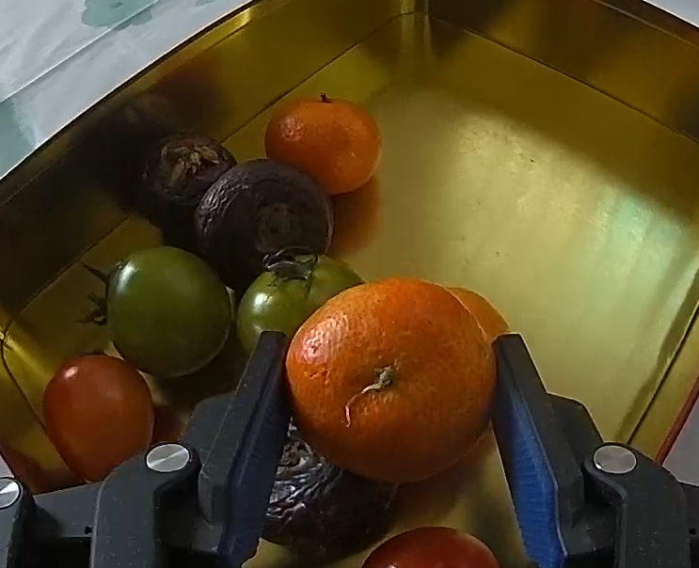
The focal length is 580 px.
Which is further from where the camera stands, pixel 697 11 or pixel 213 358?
pixel 697 11

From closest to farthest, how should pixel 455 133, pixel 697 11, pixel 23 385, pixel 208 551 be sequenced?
pixel 208 551 < pixel 23 385 < pixel 455 133 < pixel 697 11

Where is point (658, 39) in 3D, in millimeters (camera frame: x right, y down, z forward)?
(114, -87, 177)

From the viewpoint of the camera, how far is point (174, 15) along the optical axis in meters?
0.273

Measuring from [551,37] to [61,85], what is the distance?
0.232 m

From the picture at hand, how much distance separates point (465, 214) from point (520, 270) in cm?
2.8

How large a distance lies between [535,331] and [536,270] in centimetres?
2.2

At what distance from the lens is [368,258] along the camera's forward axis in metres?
0.185

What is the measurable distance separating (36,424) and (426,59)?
0.206 m

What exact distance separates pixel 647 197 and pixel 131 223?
0.187 m

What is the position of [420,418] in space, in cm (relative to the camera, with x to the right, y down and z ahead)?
(1.2, 2.4, 9.8)

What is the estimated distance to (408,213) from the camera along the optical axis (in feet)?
0.633

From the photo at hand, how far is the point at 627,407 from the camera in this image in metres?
0.151

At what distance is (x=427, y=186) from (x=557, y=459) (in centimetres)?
13.4

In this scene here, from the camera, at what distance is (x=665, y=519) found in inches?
2.53

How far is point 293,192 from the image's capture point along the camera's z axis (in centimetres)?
16.1

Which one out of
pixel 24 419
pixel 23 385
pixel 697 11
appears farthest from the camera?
pixel 697 11

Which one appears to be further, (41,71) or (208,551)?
(41,71)

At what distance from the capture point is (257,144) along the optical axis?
21.4cm

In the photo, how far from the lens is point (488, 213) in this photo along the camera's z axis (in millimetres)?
190

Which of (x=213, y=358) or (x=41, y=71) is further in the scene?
(x=41, y=71)

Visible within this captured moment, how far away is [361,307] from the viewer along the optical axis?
106 mm

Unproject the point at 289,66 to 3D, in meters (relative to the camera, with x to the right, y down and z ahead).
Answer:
(-0.025, -0.086, 0.218)
